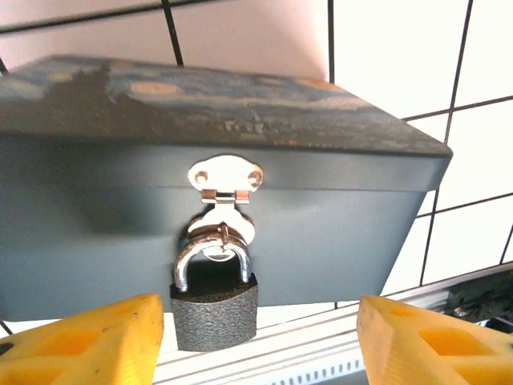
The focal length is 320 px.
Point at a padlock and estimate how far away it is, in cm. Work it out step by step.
Position in the image: (214, 306)
Edges: (171, 294), (256, 280)
Size in the image = sqrt((256 - 171)^2 + (294 - 280)^2) = 86 px
Physical size: about 3.1 cm
Depth = focal length * physical size / size in the image = 320 * 3.1 / 86 = 11.5 cm
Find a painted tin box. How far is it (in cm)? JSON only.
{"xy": [104, 136], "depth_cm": 8.7}
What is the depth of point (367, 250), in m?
0.129
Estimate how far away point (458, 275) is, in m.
0.359
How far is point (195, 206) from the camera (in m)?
0.104
